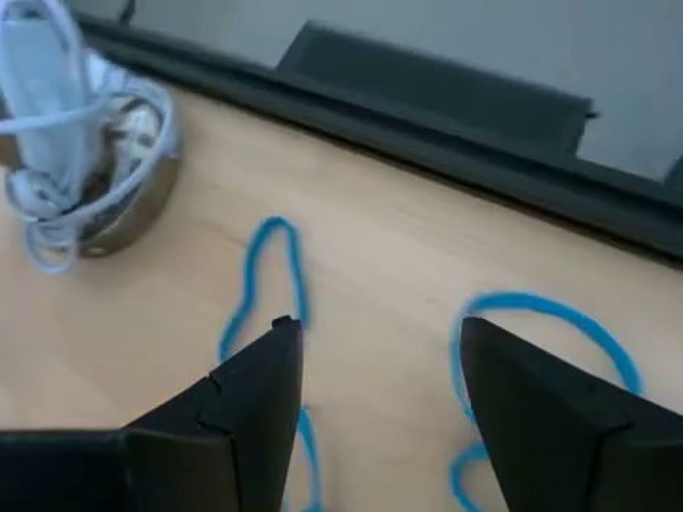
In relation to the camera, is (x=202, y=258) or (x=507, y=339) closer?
(x=507, y=339)

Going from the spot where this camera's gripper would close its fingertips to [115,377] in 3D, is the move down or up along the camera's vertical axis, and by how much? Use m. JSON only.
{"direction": "down", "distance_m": 0.039}

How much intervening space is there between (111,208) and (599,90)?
224 mm

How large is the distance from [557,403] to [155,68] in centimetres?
25.3

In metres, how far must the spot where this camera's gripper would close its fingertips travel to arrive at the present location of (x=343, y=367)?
0.08

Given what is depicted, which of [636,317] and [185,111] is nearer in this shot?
[636,317]

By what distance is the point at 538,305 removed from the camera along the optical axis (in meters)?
0.17

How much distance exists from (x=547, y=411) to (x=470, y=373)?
0.03 metres

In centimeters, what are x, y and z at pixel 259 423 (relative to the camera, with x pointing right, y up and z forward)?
(-1.2, -2.5, 6.8)

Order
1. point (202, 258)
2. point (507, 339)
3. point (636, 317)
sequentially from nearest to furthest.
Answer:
point (507, 339)
point (636, 317)
point (202, 258)

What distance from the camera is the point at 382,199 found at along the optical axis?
7.89 inches

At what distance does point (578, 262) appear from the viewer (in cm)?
16.9

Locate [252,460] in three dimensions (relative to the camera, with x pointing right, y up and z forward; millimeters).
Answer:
(-13, -29, 66)

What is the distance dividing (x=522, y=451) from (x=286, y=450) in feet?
0.14

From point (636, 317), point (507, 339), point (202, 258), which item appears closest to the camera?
point (507, 339)

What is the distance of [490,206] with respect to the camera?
185 mm

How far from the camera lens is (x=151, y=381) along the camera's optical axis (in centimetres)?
20.8

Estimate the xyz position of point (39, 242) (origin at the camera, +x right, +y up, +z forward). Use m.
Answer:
(-0.148, 0.007, 0.221)

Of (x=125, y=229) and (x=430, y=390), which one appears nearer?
(x=430, y=390)

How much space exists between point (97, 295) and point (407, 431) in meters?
0.17

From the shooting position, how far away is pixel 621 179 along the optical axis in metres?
0.16

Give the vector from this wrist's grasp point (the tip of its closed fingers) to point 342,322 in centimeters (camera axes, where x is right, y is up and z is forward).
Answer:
(-0.9, -0.8, 8.0)

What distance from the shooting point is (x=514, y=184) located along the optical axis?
0.17 metres

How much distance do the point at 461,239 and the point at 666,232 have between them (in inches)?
2.67

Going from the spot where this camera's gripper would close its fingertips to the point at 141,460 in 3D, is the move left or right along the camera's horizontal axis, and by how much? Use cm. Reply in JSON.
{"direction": "left", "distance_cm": 2.5}

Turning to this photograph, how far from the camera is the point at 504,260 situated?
0.18 meters

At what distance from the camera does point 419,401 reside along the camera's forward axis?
17.0 cm
